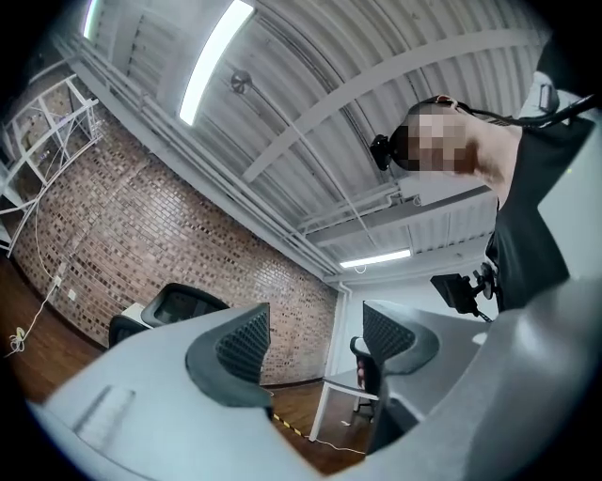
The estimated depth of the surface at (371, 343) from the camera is 0.076 meters.
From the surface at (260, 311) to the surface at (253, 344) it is 0.020 meters.
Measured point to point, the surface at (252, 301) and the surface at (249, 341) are 2.750 meters apart.
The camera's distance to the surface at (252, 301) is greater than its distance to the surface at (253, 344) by 2.358 meters.
